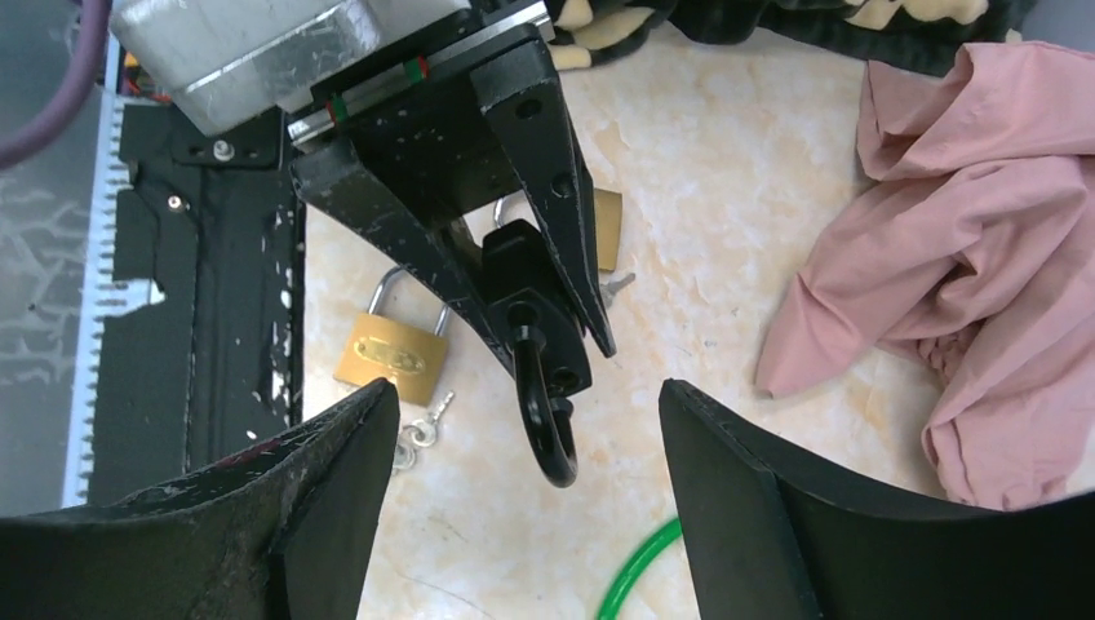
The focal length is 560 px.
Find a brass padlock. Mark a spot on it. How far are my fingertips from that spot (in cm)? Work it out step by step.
Where the fingertips would meet: at (532, 391), depth ~ 14.9 cm
Brass padlock: at (393, 351), depth ~ 38.8 cm
Ahead = object depth - fingertip depth = 38.8 - 14.9 = 23.9 cm
Right of the fingertips ~ -10.4 cm
Down from the fingertips ~ 0.6 cm
Straight-line distance = sqrt(ahead**2 + right**2 + down**2) = sqrt(23.9**2 + (-10.4)**2 + 0.6**2) = 26.1 cm
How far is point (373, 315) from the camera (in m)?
0.393
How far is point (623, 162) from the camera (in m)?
0.475
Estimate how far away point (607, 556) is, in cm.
40.3
